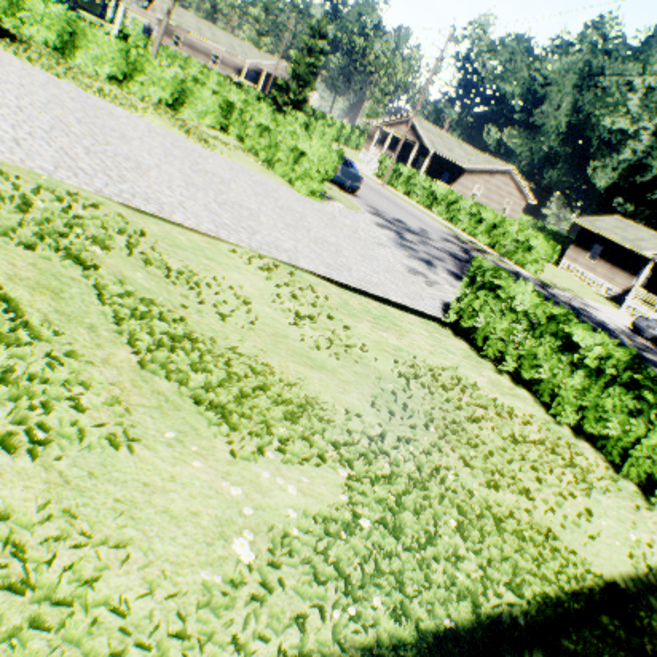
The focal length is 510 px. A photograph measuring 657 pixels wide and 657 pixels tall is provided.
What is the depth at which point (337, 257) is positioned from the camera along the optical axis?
1256 centimetres

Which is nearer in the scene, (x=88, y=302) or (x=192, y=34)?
(x=88, y=302)

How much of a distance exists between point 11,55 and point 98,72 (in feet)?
31.5

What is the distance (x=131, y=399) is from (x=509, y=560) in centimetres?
359

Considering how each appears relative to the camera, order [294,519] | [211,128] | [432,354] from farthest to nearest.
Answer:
[211,128] → [432,354] → [294,519]

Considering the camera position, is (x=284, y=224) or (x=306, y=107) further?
(x=306, y=107)

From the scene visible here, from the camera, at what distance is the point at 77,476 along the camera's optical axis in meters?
3.17

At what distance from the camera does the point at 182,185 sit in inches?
439

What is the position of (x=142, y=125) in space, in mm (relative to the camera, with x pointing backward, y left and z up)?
(-15596, 5271, 5943)

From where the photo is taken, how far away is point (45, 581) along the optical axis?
2.59m

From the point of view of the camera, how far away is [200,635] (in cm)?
270

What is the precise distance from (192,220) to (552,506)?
7239 mm

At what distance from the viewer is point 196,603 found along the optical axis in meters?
2.84

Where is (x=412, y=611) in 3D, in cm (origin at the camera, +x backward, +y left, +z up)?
(-353, -60, -195)

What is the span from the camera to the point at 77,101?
45.1ft

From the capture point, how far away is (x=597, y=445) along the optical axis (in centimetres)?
880

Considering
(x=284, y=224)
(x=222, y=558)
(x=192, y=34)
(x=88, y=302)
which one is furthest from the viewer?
(x=192, y=34)

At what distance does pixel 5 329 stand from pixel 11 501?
1.21 meters

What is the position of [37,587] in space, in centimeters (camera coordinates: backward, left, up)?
(-259, 131, -119)

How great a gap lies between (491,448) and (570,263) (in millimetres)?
42595

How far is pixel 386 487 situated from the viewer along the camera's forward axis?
4.70m

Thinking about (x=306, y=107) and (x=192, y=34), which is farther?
(x=192, y=34)

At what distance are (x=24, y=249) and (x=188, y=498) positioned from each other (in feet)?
8.74
